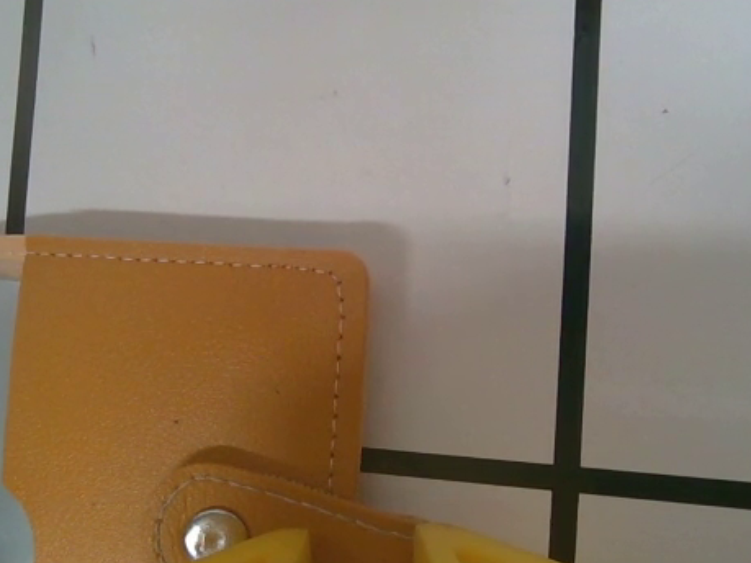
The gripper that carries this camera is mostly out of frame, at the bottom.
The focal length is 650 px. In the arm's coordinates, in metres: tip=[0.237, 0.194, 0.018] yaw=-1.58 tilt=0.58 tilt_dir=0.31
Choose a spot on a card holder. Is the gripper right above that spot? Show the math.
Card holder: at (188, 367)
Where the gripper would land: (364, 561)
Gap right in the picture ≈ -0.026 m
Gap up in the picture ≈ 0.029 m
Picture right, in the arm's axes = (cos(yaw), sin(yaw)) = (cos(-1.58), sin(-1.58)) = (-0.009, -1.000)
Picture up, in the arm's axes = (-sin(yaw), cos(yaw)) = (1.000, -0.009)
Move = gap right × picture right + gap up × picture up = -0.026 × (-0.009, -1.000) + 0.029 × (1.000, -0.009) = (0.029, 0.026) m
Goal = tip + move = (0.237, 0.194) + (0.029, 0.026) = (0.266, 0.220) m
Length of the move = √(0.029² + 0.026²) = 0.039 m
Lined up (within 0.02 m)? 0.039 ≥ 0.02, so no
